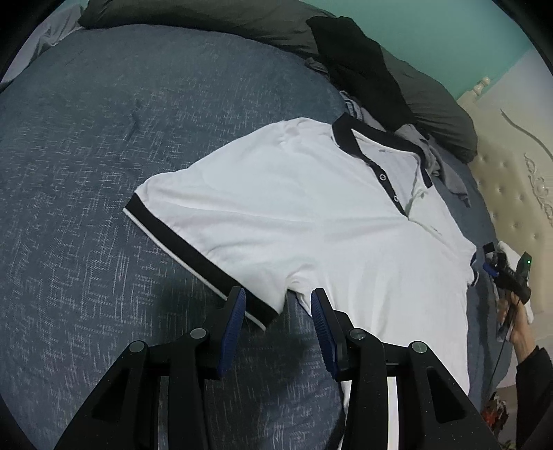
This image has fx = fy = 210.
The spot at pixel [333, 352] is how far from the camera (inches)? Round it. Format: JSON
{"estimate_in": 3}
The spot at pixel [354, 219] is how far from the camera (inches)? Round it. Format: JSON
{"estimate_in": 10}
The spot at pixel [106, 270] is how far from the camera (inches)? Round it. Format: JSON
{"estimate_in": 5}
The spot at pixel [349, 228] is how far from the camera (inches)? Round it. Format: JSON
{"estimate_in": 10}
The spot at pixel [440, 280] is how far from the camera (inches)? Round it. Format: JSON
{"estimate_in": 12}
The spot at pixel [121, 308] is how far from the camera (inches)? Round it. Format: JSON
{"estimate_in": 5}
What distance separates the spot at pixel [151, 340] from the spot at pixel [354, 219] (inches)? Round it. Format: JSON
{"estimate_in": 10}
